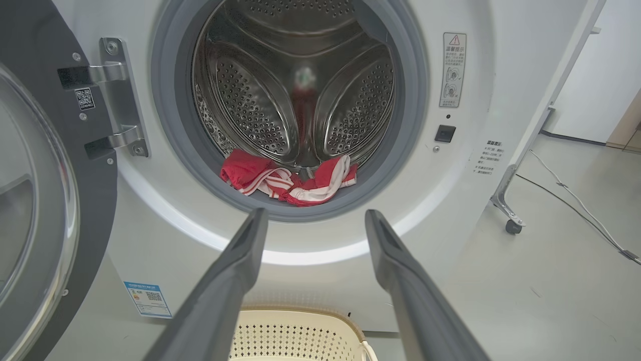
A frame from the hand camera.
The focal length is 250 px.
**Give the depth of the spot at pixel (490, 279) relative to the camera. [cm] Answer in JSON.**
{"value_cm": 72.3}

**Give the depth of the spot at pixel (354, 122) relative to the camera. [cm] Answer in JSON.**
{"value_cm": 63.9}

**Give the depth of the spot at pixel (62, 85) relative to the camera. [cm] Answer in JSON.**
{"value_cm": 20.2}

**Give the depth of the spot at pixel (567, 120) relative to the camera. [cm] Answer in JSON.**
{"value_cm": 243.9}

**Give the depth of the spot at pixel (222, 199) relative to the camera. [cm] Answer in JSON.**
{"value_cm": 35.4}

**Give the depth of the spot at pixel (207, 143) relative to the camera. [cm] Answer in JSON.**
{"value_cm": 37.6}

